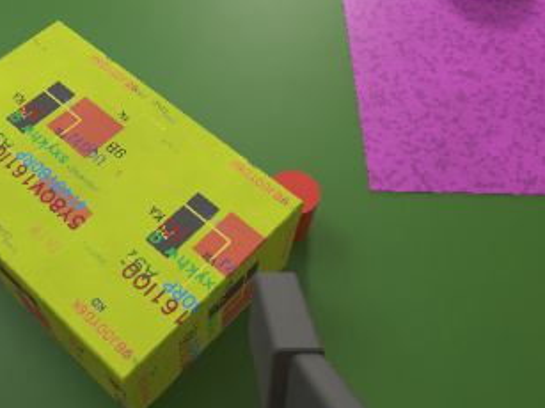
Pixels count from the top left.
Which has the lower depth value, the spot at x=419, y=309 or the box at pixel x=98, y=208?

box at pixel x=98, y=208

does the camera sit more than 30 inches from the spot at x=187, y=66
Answer yes or no.

No.

Please report the distance between the lens and the spot at x=371, y=107. (in inches) Just the number.

14.5

For the log: distance between the box at pixel x=98, y=208 and the spot at x=469, y=39? (in inches) Just the number.

10.5

Checking: how far is the spot at x=544, y=222 from the spot at x=521, y=158? (in inches) Just the number.

1.5

